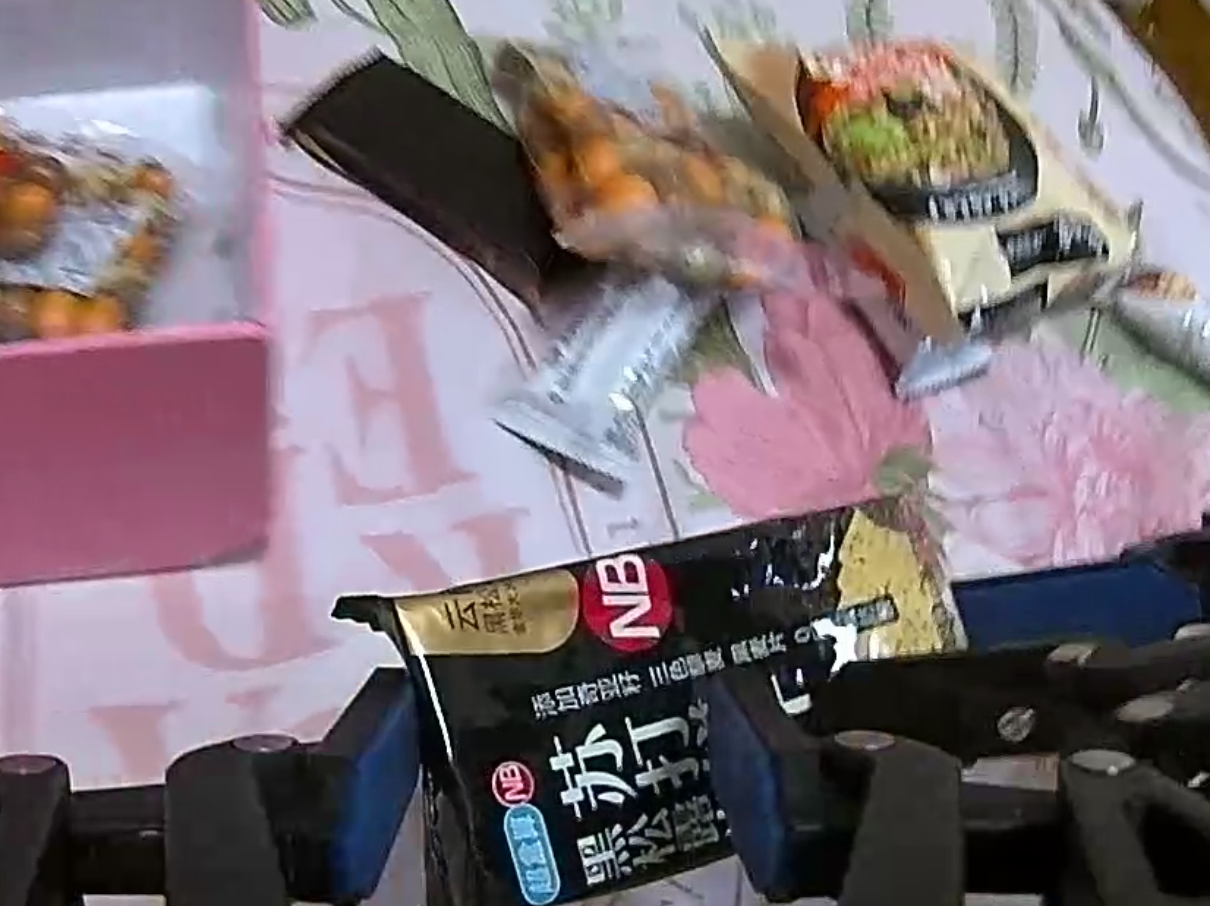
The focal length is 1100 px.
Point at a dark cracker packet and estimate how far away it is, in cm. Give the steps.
Position in the image: (563, 687)
Edges: (626, 552), (717, 858)
Apparent size = sqrt((717 - 626)^2 + (858 - 552)^2) = 319 px
Physical size ≈ 5.1 cm
Distance = focal length * physical size / apparent size = 1100 * 5.1 / 319 = 17.6 cm
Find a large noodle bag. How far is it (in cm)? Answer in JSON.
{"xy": [954, 158], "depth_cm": 38.7}
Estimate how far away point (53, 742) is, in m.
0.260
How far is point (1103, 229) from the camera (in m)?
0.426
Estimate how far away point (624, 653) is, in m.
0.166
